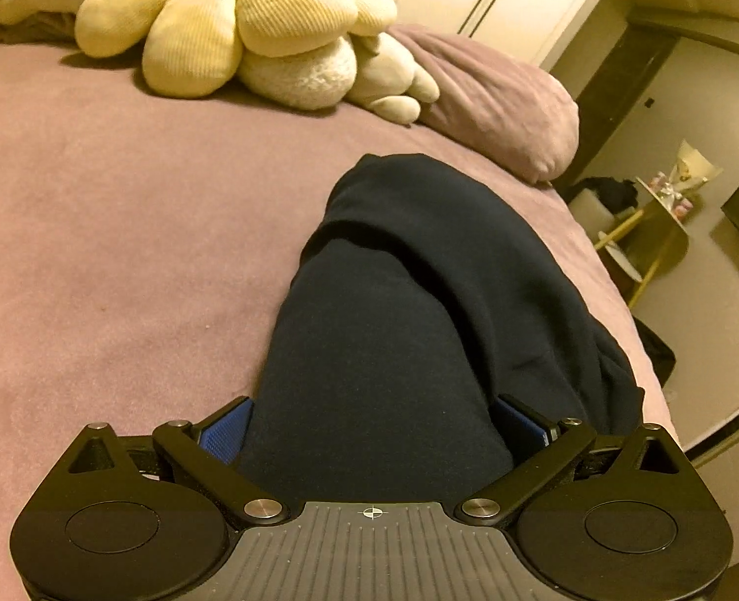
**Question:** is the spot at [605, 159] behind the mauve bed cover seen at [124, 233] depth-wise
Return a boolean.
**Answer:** true

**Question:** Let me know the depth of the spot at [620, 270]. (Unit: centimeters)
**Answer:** That's 171.9 cm.

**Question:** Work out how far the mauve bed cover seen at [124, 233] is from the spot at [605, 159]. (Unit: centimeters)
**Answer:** Just about 313.0 cm.

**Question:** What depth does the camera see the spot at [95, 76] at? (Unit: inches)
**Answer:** 12.9 in.

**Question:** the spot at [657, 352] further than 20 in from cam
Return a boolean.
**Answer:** true

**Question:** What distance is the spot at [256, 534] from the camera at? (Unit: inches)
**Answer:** It's about 2.1 in away.

